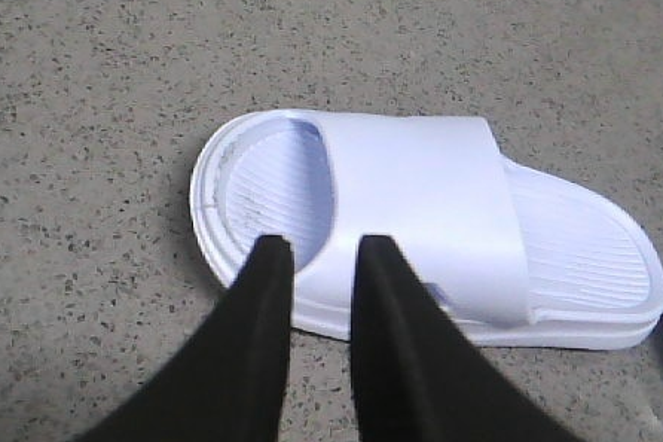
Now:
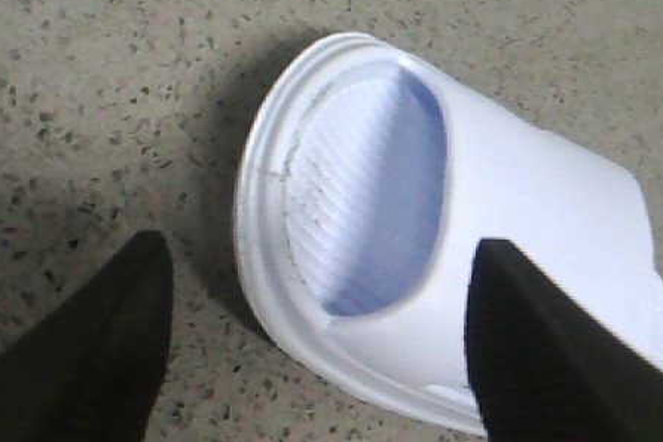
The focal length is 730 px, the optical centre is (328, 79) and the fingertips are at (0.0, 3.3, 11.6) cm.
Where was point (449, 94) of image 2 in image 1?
[322, 120]
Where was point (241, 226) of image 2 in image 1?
[203, 247]
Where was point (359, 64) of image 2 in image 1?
[251, 127]
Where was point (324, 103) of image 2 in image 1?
[237, 158]
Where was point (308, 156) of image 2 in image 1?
[239, 194]
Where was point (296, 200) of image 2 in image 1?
[238, 221]
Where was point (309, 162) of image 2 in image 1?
[242, 197]
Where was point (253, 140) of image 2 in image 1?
[192, 197]
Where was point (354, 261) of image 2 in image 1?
[305, 243]
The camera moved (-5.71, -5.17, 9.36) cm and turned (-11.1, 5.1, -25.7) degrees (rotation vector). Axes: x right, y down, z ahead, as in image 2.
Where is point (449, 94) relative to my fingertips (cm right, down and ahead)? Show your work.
Same point in image 1: (322, 120)
Lens distortion: small
With the camera's turn undone = (322, 120) rotated by (11.1, -5.1, 25.7) degrees = (273, -39)
Disparity in x = 273 - 449 = -176 px
Pixels from centre = 273 - 328 = -55 px
Depth = (focal length · move right - pixels from centre · move ahead) / disparity = (730 · (-5.71) - (-55) · 9.36) / (-176) = (-4168.3 - (-514.8)) / (-176) = -3653.5 / (-176) = 20.8 cm
Right of the camera = (x - centre x) · depth / focal length = (449 - 328) · 20.8 / 730 = 3.4 cm
Down from the camera = (y - centre y) · depth / focal length = (94 - 79) · 20.8 / 730 = 0.4 cm
Offset = (right, down, depth) - fingertips = (3.4, 0.4, 20.8) - (0.0, 3.3, 11.6) = (3.4, -2.9, 9.2) cm
Between the fingers? no
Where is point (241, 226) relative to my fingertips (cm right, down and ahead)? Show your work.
Same point in image 1: (203, 247)
Lens distortion: small
With the camera's turn undone = (203, 247) rotated by (11.1, -5.1, 25.7) degrees = (110, 24)
Disparity in y = 24 - 226 = -202 px
Pixels from centre = 24 - 79 = -55 px
Depth = (focal length · move down - pixels from centre · move ahead) / disparity = (730 · (-5.17) - (-55) · 9.36) / (-202) = (-3774.1 - (-514.8)) / (-202) = -3259.3 / (-202) = 16.1 cm
Right of the camera = (x - centre x) · depth / focal length = (241 - 328) · 16.1 / 730 = -1.9 cm
Down from the camera = (y - centre y) · depth / focal length = (226 - 79) · 16.1 / 730 = 3.2 cm
Offset = (right, down, depth) - fingertips = (-1.9, 3.2, 16.1) - (0.0, 3.3, 11.6) = (-1.9, -0.1, 4.5) cm
Between the fingers? no
